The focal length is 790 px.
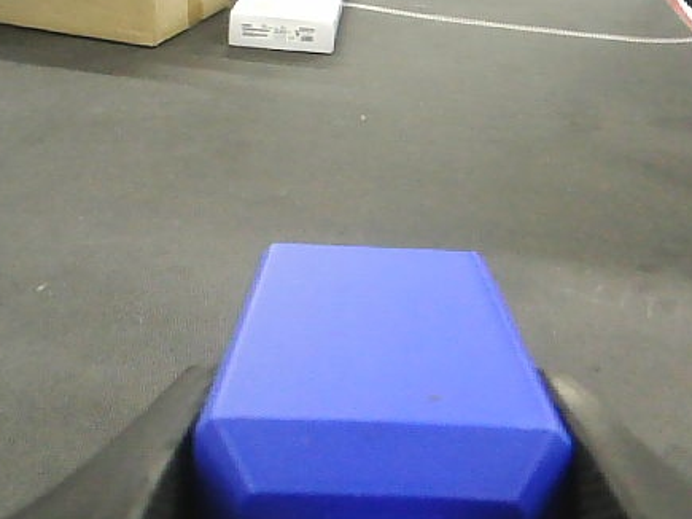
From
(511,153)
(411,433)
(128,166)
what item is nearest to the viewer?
(411,433)

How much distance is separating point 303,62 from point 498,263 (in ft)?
1.640

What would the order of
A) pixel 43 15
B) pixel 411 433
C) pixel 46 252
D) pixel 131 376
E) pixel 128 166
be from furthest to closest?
pixel 43 15 > pixel 128 166 > pixel 46 252 > pixel 131 376 > pixel 411 433

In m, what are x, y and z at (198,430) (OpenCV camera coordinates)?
(-0.018, 0.021, 0.099)

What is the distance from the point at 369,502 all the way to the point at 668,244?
2.028 feet

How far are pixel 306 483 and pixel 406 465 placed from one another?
0.012 metres

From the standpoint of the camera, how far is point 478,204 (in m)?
0.692

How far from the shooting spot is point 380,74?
98.8 centimetres

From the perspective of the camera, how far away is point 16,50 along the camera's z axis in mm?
963

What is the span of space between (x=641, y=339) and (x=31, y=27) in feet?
2.837

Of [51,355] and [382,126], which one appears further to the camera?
[382,126]

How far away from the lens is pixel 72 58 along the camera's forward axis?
95.4 centimetres

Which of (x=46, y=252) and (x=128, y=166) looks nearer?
(x=46, y=252)

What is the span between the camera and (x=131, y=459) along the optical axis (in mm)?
94

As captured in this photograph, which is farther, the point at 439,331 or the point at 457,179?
the point at 457,179

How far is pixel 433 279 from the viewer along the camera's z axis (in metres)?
0.135

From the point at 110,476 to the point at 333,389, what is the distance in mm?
28

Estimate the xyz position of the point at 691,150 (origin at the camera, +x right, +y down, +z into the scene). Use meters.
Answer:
(0.369, -0.117, 0.827)

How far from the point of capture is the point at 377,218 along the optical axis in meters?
0.658

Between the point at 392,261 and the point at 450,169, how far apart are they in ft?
2.044

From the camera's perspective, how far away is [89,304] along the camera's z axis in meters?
0.531

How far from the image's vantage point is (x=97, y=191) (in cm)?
66.8

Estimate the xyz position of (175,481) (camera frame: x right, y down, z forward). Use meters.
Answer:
(-0.020, 0.026, 0.094)
